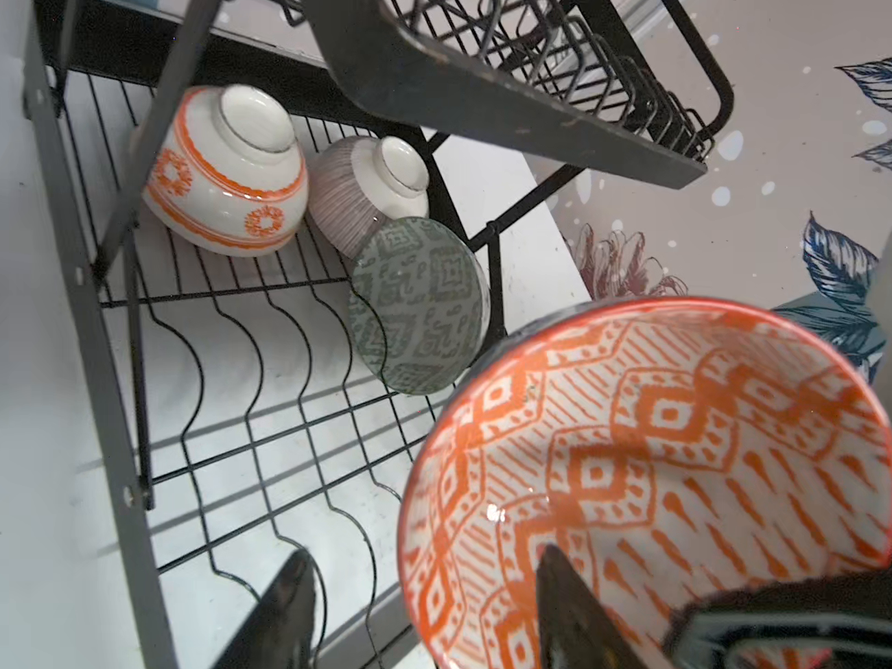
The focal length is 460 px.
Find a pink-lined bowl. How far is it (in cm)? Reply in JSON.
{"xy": [366, 193], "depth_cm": 34.4}
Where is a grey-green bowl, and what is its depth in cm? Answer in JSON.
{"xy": [415, 306], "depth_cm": 33.7}
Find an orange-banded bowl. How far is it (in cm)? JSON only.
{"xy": [225, 186], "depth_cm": 27.1}
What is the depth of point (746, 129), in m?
0.59
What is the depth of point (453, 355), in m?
0.31
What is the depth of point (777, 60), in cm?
56.6
